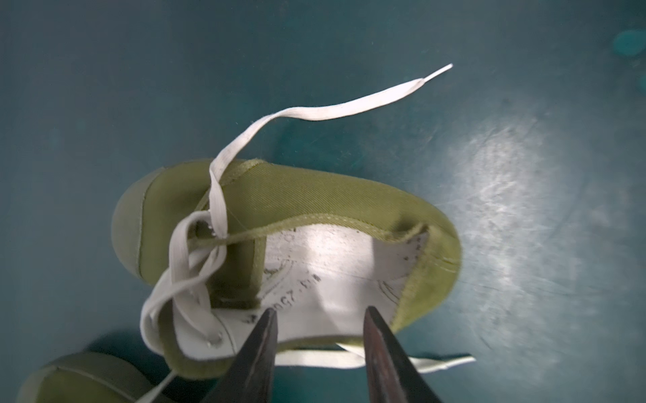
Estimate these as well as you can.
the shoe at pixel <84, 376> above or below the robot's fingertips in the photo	below
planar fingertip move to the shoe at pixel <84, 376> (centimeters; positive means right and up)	[-21.0, -13.8]
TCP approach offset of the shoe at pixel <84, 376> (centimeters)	4.8
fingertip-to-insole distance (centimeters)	5.9
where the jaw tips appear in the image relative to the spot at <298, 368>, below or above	above
